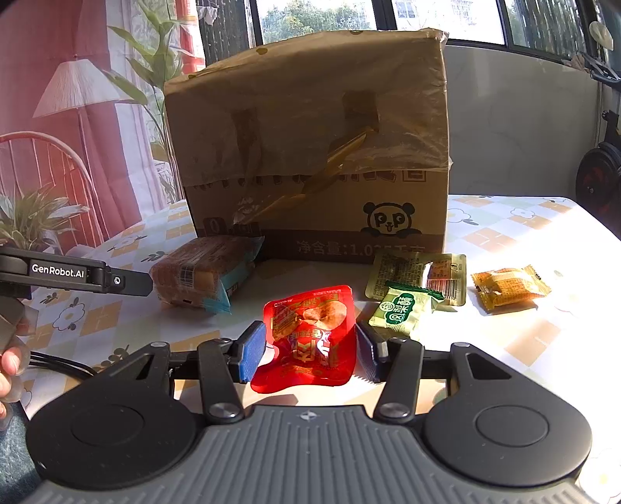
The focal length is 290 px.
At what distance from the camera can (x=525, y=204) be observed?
0.37 metres

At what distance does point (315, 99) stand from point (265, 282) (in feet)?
0.59

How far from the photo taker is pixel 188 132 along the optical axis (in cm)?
28.3

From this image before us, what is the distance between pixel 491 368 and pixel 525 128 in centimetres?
169.7

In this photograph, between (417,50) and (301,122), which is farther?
(301,122)

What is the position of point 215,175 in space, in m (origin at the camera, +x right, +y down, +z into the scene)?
(-0.100, -0.088, 0.296)

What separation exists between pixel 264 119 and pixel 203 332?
19.8 cm

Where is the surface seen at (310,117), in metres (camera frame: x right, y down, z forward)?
(0.002, -0.120, 0.232)

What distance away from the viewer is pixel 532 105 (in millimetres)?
1046

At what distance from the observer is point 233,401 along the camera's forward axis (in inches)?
2.36

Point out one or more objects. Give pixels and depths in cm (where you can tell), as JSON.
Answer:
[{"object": "wrapped bread pack", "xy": [205, 271], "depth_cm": 24.3}, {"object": "green packet", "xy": [403, 310], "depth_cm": 19.5}, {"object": "red snack pouch", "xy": [310, 337], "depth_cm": 12.7}, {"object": "red chair", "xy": [46, 163]}, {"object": "flat olive packet", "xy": [419, 271], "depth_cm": 24.3}, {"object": "tall cardboard box", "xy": [310, 154], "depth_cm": 24.6}]

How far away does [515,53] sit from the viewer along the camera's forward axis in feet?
3.21

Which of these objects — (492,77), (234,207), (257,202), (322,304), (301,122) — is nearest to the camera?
(322,304)

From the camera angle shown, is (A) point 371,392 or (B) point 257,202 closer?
(A) point 371,392

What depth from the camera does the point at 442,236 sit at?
247 mm

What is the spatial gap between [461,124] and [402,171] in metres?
1.36

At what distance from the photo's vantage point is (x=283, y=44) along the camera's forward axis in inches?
8.08

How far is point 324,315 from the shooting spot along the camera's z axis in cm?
13.5
